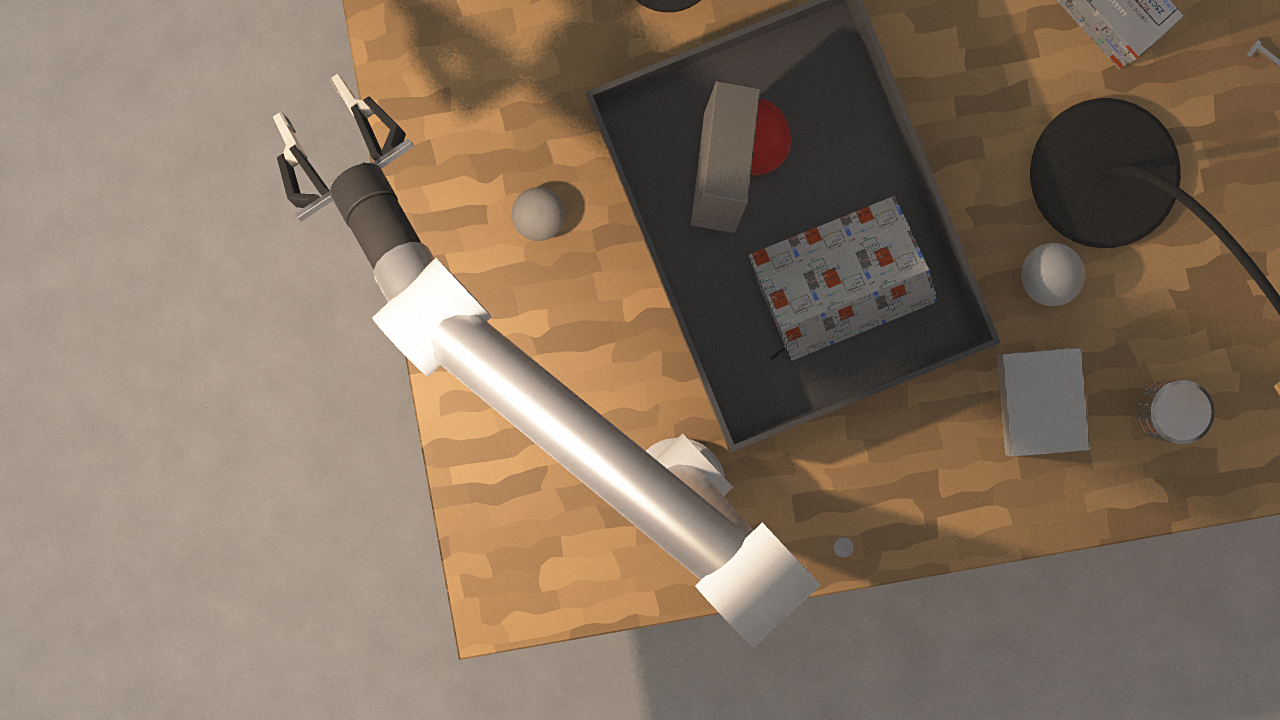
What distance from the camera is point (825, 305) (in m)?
3.961

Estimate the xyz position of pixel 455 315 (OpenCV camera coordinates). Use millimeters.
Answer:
(-172, -42, 3583)

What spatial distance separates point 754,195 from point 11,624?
3.887 feet

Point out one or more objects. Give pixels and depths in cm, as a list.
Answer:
- can [1175,411]: 394.6 cm
- block [725,157]: 388.4 cm

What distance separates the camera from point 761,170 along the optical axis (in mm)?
4009

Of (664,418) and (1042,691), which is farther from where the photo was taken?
(1042,691)

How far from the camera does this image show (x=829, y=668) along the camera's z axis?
467.4cm

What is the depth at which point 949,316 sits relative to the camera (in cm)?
406.6

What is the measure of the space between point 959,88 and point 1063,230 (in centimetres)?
18.7

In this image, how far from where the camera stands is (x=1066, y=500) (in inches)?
160.18

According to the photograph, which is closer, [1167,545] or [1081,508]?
[1081,508]

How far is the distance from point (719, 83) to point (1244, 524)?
1.110 metres

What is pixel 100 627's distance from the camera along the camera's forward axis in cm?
467.4

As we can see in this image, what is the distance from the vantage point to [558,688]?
4674 mm

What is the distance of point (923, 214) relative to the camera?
13.338 feet

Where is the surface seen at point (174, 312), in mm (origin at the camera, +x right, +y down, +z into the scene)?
(-567, -58, 4674)

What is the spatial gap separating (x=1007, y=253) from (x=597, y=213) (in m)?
0.437
